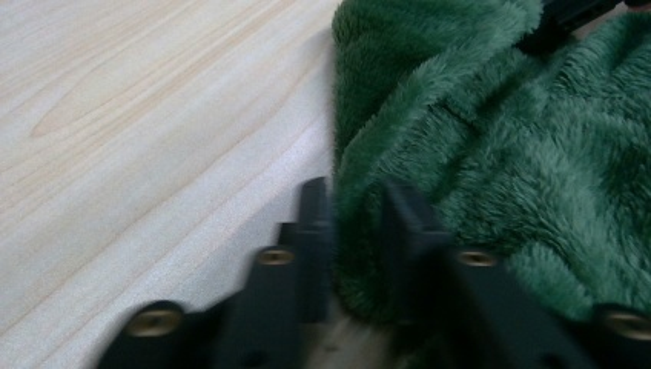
[INFO] the surface at <59, 108> or the fleece at pixel <498, 154> farther away: surface at <59, 108>
[INFO] which nearer the surface at <512, 277> or the surface at <536, 186>: surface at <512, 277>
[INFO] the surface at <68, 286> z-depth (inches): 3.9
[INFO] camera depth of the surface at <313, 122> (inches): 5.2
[INFO] farther one between the surface at <479, 156> and the surface at <220, 36>: surface at <220, 36>
[INFO] the fleece at pixel <498, 154>–the surface at <479, 156> distance (inches): 0.2
